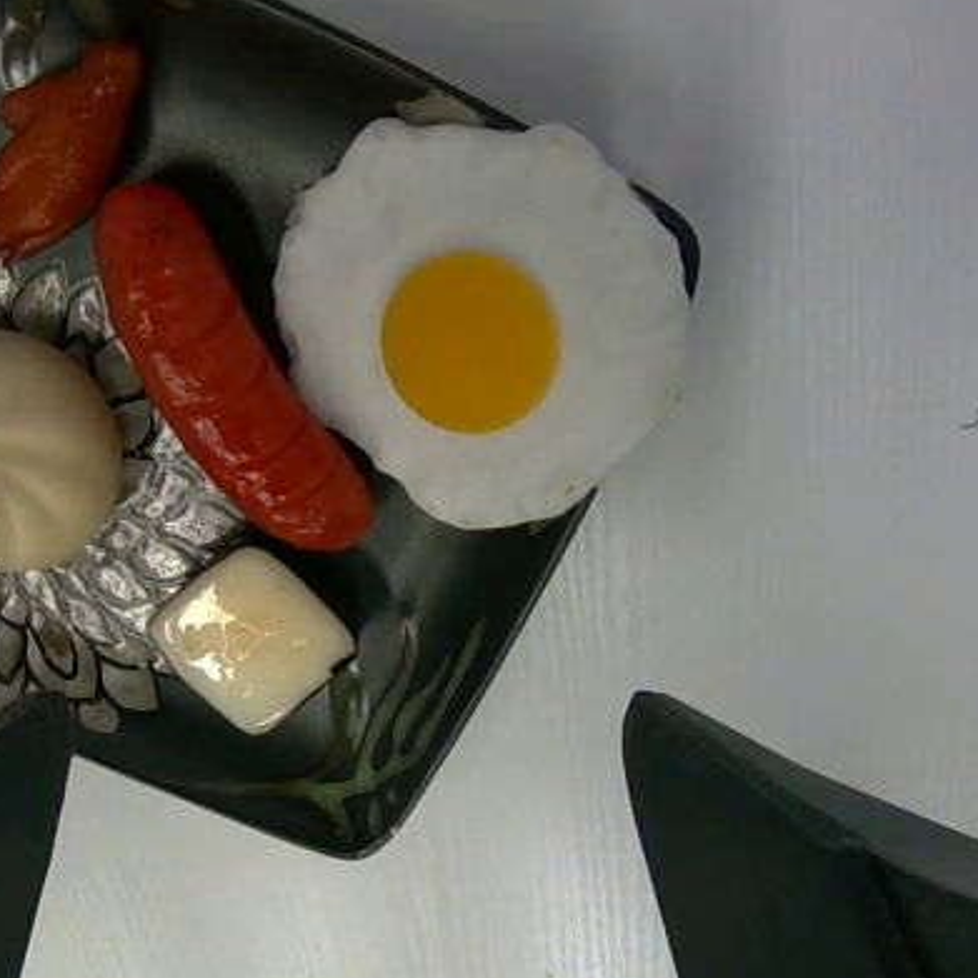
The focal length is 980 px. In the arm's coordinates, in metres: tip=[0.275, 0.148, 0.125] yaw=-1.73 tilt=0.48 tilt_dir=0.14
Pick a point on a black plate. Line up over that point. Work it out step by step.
Black plate: pixel (258, 96)
Spot straight below the gripper: (411, 505)
Error right in the picture ≈ -0.033 m
Error up in the picture ≈ 0.090 m
Picture right, in the arm's axes = (cos(yaw), sin(yaw)) = (cos(-1.73), sin(-1.73)) = (-0.159, -0.987)
Picture up, in the arm's axes = (-sin(yaw), cos(yaw)) = (0.987, -0.159)
Move = error right × picture right + error up × picture up = -0.033 × (-0.159, -0.987) + 0.090 × (0.987, -0.159) = (0.094, 0.018) m
Goal = tip + move = (0.275, 0.148) + (0.094, 0.018) = (0.369, 0.166) m
Distance to move = √(0.094² + 0.018²) = 0.096 m
Lined up before moving (within 0.02 m)? 0.096 ≥ 0.02, so no
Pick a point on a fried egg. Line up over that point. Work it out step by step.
Fried egg: pixel (481, 301)
Spot straight below the gripper: (411, 505)
Error right in the picture ≈ 0.015 m
Error up in the picture ≈ 0.050 m
Picture right, in the arm's axes = (cos(yaw), sin(yaw)) = (cos(-1.73), sin(-1.73)) = (-0.159, -0.987)
Picture up, in the arm's axes = (-sin(yaw), cos(yaw)) = (0.987, -0.159)
Move = error right × picture right + error up × picture up = 0.015 × (-0.159, -0.987) + 0.050 × (0.987, -0.159) = (0.047, -0.023) m
Goal = tip + move = (0.275, 0.148) + (0.047, -0.023) = (0.322, 0.125) m
Distance to move = √(0.047² + (-0.023)²) = 0.052 m
Lined up before moving (within 0.02 m)? 0.052 ≥ 0.02, so no
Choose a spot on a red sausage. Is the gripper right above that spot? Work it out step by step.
Red sausage: pixel (208, 371)
Spot straight below the gripper: (411, 505)
Error right in the picture ≈ -0.042 m
Error up in the picture ≈ 0.036 m
Picture right, in the arm's axes = (cos(yaw), sin(yaw)) = (cos(-1.73), sin(-1.73)) = (-0.159, -0.987)
Picture up, in the arm's axes = (-sin(yaw), cos(yaw)) = (0.987, -0.159)
Move = error right × picture right + error up × picture up = -0.042 × (-0.159, -0.987) + 0.036 × (0.987, -0.159) = (0.042, 0.036) m
Goal = tip + move = (0.275, 0.148) + (0.042, 0.036) = (0.317, 0.184) m
Distance to move = √(0.042² + 0.036²) = 0.055 m
Lined up (within 0.02 m)? 0.055 ≥ 0.02, so no
